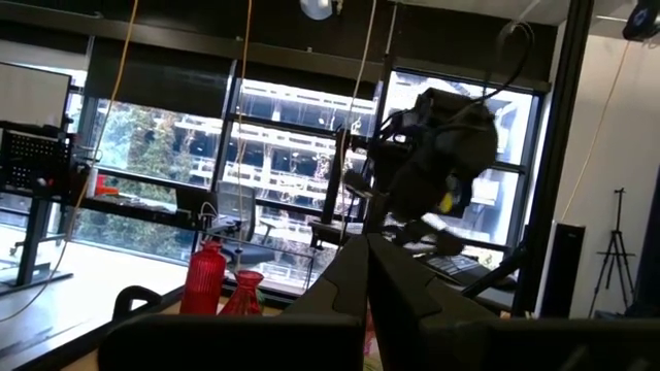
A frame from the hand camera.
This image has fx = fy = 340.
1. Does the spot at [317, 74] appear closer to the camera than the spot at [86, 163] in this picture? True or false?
False.
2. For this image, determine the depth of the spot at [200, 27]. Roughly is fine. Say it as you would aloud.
Eleven feet.
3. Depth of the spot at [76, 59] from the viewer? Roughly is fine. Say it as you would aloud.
Eleven feet.
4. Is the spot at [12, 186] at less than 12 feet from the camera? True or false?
True.
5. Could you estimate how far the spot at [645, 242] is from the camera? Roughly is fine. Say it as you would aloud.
Ten feet.
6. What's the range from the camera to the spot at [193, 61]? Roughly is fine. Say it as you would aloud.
Eleven feet.
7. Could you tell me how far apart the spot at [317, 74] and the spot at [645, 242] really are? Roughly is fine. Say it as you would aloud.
Eleven feet.
